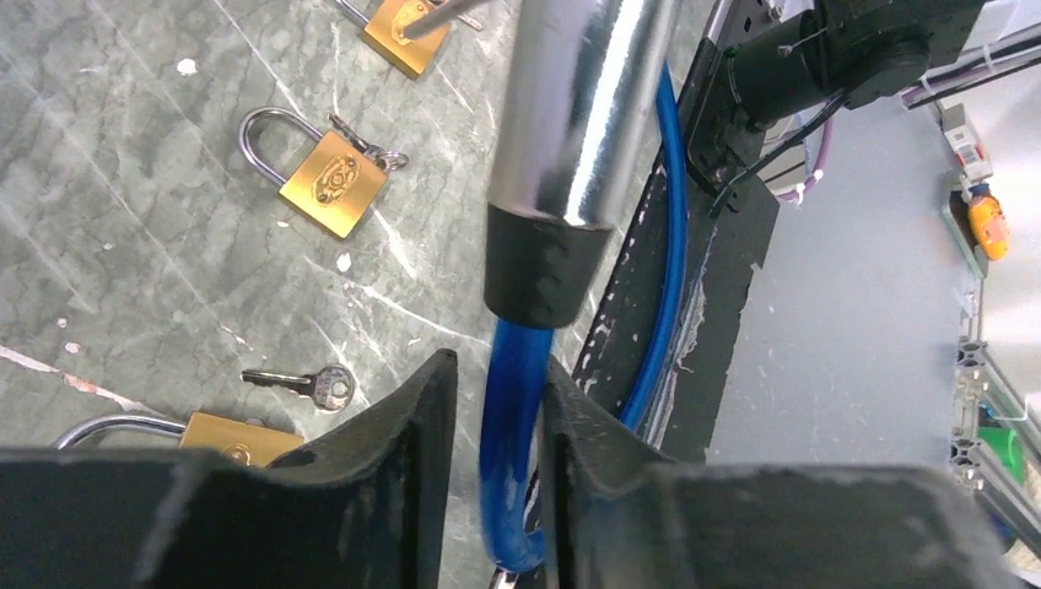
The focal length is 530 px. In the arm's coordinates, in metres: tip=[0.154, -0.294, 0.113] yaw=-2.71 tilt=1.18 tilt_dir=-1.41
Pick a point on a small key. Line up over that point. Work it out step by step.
Small key: at (327, 385)
Spot straight below the gripper: (379, 377)
Error right in the image ~ -0.022 m
Error up in the image ~ -0.004 m
Image right, in the arm's axes = (cos(yaw), sin(yaw)) = (cos(-2.71), sin(-2.71)) = (-0.908, -0.418)
Image up, in the arm's axes = (-sin(yaw), cos(yaw)) = (0.418, -0.908)
Move = error right * image right + error up * image up = -0.022 * (-0.908, -0.418) + (-0.004) * (0.418, -0.908) = (0.018, 0.013) m
Target = tip + move = (0.154, -0.294) + (0.018, 0.013) = (0.172, -0.281) m
Length of the move = sqrt(0.018**2 + 0.013**2) = 0.022 m
Lined up already (within 0.02 m)? 0.022 >= 0.02, so no
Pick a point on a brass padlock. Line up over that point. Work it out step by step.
Brass padlock: at (330, 189)
Spot straight below the gripper: (379, 377)
Error right in the image ~ -0.031 m
Error up in the image ~ 0.075 m
Image right, in the arm's axes = (cos(yaw), sin(yaw)) = (cos(-2.71), sin(-2.71)) = (-0.908, -0.418)
Image up, in the arm's axes = (-sin(yaw), cos(yaw)) = (0.418, -0.908)
Move = error right * image right + error up * image up = -0.031 * (-0.908, -0.418) + 0.075 * (0.418, -0.908) = (0.059, -0.055) m
Target = tip + move = (0.154, -0.294) + (0.059, -0.055) = (0.213, -0.349) m
Length of the move = sqrt(0.059**2 + (-0.055)**2) = 0.081 m
Lined up already (within 0.02 m)? 0.081 >= 0.02, so no
